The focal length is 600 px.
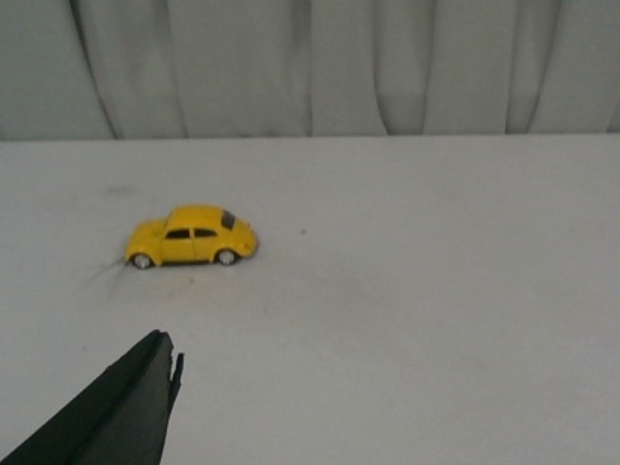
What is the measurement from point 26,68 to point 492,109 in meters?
0.509

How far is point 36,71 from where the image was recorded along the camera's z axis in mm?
641

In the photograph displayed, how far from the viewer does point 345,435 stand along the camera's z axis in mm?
388

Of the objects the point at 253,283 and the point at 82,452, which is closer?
the point at 82,452

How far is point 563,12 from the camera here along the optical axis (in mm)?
589

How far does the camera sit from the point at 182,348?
1.506 ft

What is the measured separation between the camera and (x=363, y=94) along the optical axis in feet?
2.133

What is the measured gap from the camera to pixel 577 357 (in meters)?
0.430

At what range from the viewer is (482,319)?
46.6 centimetres

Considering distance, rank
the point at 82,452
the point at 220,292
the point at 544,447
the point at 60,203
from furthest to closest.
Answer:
the point at 60,203 > the point at 220,292 > the point at 544,447 > the point at 82,452

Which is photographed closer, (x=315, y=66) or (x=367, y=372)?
(x=367, y=372)

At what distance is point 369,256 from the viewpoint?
1.763ft

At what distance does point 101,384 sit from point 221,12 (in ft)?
1.871

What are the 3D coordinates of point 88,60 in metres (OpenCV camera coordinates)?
(-0.240, -0.186, 0.651)

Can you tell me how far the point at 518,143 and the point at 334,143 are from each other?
0.213m

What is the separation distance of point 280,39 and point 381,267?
0.268 meters

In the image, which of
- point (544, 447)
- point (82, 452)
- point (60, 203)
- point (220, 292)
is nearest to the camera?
point (82, 452)

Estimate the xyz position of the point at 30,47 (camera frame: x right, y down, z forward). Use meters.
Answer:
(-0.289, -0.192, 0.624)

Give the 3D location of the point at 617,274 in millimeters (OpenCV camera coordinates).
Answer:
(264, 36, 502)

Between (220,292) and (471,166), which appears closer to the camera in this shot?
(220,292)

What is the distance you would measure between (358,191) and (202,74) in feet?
0.694

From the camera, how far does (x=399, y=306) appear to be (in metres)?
0.483

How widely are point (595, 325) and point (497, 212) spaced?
0.163 m
